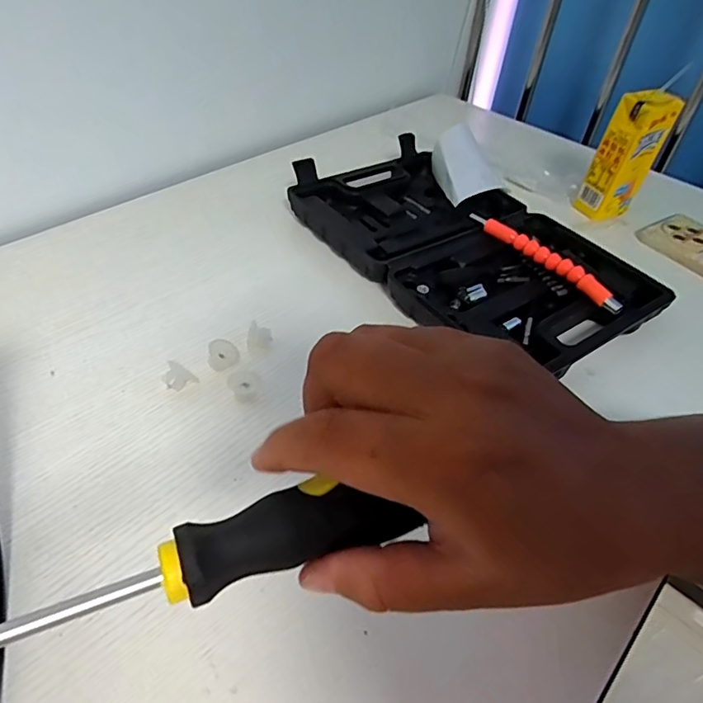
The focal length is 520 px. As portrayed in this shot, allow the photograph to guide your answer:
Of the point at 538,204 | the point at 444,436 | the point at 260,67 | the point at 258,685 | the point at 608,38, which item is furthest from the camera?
the point at 260,67

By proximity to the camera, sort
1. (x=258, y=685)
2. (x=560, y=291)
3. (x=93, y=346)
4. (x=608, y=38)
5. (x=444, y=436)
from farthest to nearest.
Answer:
(x=608, y=38) → (x=560, y=291) → (x=93, y=346) → (x=258, y=685) → (x=444, y=436)

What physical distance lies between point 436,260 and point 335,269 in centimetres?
9.9

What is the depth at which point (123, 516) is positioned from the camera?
325 mm

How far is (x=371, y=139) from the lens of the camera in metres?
0.713

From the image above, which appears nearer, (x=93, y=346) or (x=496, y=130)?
(x=93, y=346)

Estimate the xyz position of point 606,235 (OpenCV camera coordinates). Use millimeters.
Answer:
(308, -140, 631)

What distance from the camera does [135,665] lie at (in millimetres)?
266

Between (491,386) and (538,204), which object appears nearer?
(491,386)

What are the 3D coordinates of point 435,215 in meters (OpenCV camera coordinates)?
(0.093, -0.150, 0.579)

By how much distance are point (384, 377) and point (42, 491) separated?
29.0cm

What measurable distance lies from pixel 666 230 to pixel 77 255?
0.626m

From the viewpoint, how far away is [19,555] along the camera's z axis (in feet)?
0.996

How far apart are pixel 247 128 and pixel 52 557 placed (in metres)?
1.179

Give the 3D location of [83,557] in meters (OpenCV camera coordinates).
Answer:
(-0.157, 0.120, 0.306)

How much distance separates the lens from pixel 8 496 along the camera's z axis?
0.330 m

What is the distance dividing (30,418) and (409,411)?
13.23 inches

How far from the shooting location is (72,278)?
1.609 feet

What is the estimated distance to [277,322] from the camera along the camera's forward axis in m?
0.451

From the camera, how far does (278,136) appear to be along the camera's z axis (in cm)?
127.2

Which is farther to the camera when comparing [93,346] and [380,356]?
[93,346]

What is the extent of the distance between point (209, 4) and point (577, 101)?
772mm

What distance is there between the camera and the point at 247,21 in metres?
1.104
